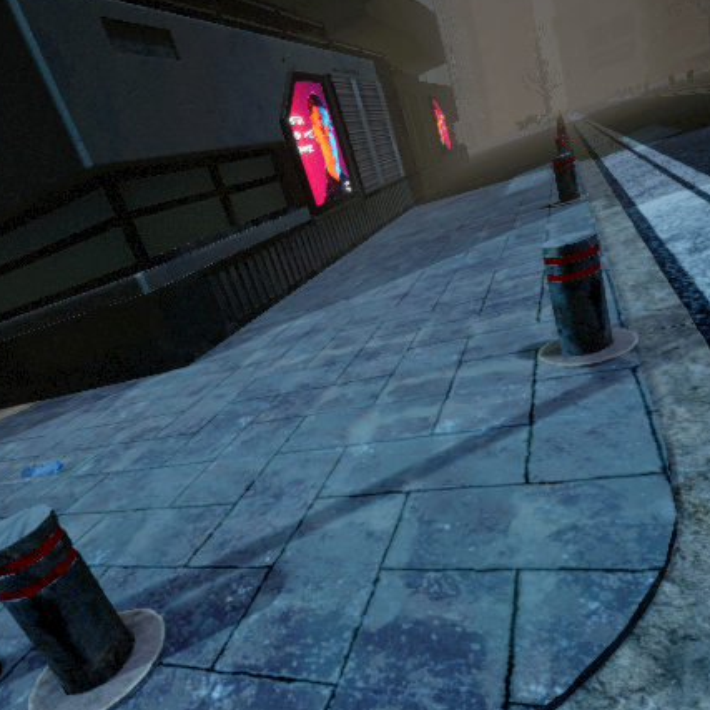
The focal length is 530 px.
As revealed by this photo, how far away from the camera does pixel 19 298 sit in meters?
6.49

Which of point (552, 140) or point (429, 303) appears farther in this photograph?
point (552, 140)

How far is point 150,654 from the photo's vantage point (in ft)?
5.09

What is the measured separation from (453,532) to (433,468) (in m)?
0.43

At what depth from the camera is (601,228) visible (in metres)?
5.26

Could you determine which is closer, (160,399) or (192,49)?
(160,399)

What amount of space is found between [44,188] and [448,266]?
407 centimetres

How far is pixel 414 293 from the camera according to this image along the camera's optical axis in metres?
5.11

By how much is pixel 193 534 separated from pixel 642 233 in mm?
4420

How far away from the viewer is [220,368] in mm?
4837

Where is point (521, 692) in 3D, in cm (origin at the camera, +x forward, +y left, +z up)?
(114, -37, -75)

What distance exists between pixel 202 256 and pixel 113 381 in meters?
1.70

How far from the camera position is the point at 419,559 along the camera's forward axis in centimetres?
164

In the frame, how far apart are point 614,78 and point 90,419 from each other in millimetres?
93164

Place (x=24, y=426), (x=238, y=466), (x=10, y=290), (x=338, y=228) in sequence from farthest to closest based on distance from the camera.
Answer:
(x=338, y=228) → (x=10, y=290) → (x=24, y=426) → (x=238, y=466)

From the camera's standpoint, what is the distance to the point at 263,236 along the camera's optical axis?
7334 millimetres

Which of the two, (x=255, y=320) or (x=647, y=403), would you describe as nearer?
(x=647, y=403)

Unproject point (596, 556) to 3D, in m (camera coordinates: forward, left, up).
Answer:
(1.45, -0.65, -0.55)

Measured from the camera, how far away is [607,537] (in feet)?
4.93

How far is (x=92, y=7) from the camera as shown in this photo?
5248mm

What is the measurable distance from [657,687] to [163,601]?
1521 millimetres

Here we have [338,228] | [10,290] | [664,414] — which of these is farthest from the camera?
[338,228]

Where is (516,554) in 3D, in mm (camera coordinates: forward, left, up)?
(1541, -468, -588)
